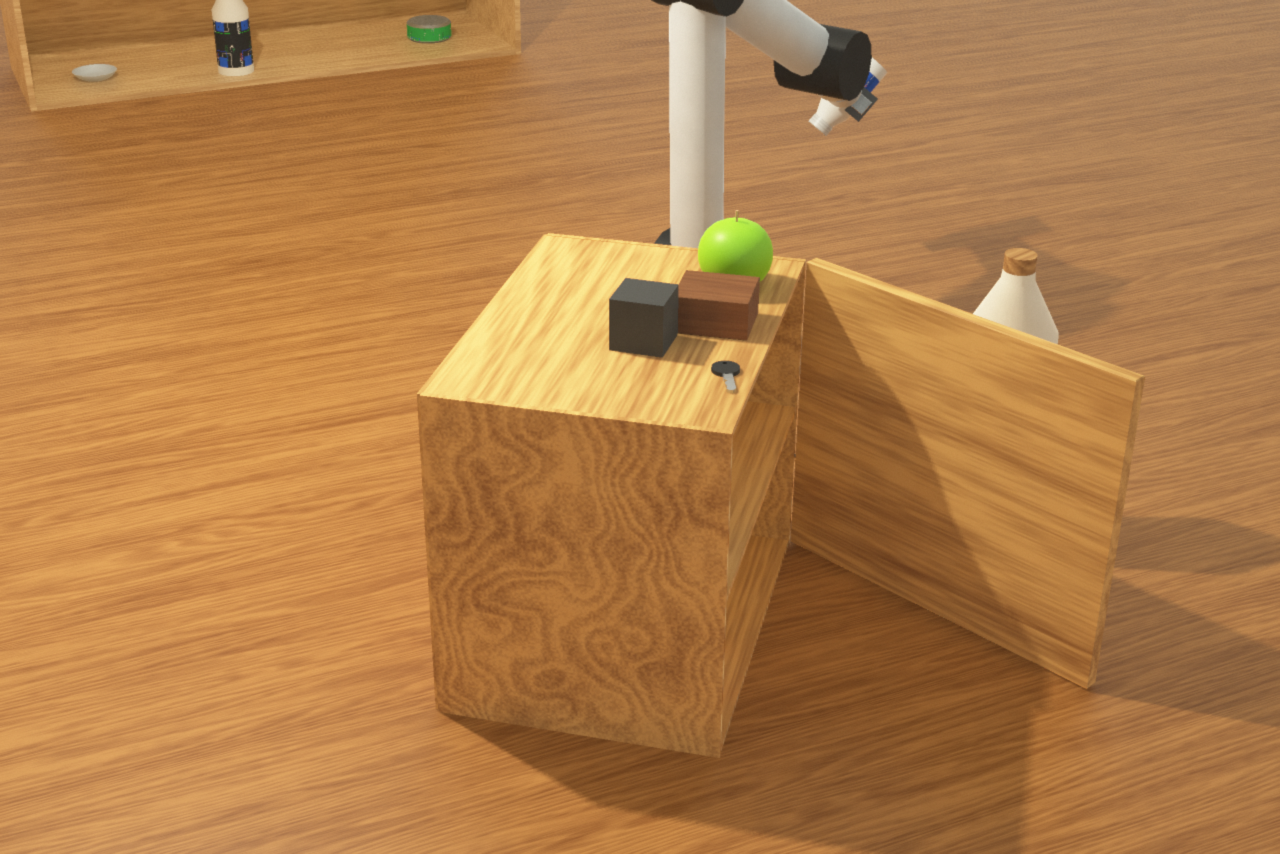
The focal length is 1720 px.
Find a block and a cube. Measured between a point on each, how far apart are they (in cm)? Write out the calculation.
Block: at (717, 304), depth ≈ 143.5 cm
Cube: at (643, 317), depth ≈ 140.3 cm
Offset in the image plane ≈ 6.3 cm
Depth offset = 143.5 − 140.3 = 3.2 cm
Distance = √(offset in the image plane² + depth offset²) = √(6.3² + 3.2²) = 7.1 cm
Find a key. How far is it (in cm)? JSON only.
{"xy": [726, 373], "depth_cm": 138.2}
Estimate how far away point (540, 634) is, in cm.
143.1
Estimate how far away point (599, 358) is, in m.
1.413
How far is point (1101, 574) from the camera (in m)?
1.474
